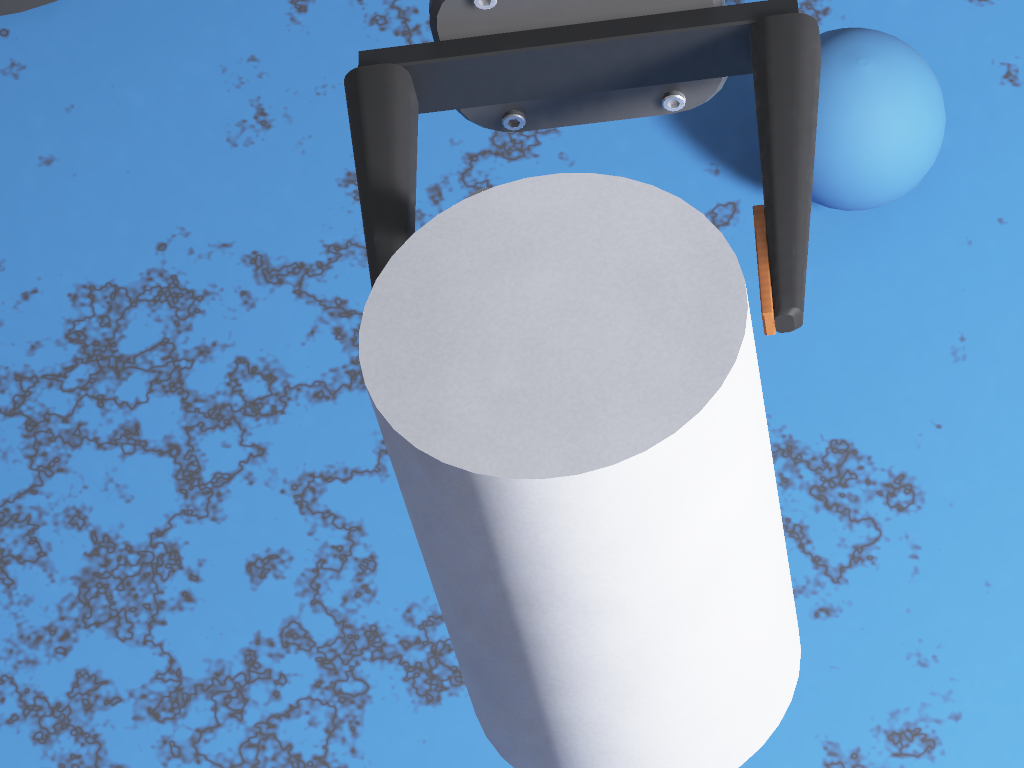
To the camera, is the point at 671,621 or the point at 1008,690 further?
the point at 1008,690

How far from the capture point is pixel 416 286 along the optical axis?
0.468 m

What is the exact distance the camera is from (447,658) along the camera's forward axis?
0.796m

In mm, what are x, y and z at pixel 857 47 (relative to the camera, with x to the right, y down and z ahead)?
(105, -102, 842)

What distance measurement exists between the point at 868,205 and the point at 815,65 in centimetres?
30.8

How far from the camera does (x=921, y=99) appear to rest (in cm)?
84.0

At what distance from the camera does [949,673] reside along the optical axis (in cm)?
79.5

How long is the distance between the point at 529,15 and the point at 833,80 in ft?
0.950

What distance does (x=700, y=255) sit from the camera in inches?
18.19

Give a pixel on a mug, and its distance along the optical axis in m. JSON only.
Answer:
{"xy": [589, 472], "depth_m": 0.438}

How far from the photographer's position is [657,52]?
56.3 cm

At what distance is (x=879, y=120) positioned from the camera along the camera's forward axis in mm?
834

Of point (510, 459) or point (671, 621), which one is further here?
point (671, 621)

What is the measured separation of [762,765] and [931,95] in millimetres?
214

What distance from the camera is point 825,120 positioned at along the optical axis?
836 millimetres

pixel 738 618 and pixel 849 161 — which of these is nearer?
pixel 738 618

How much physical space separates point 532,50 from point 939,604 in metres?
0.302

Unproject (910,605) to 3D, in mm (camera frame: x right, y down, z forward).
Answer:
(116, 64, 806)
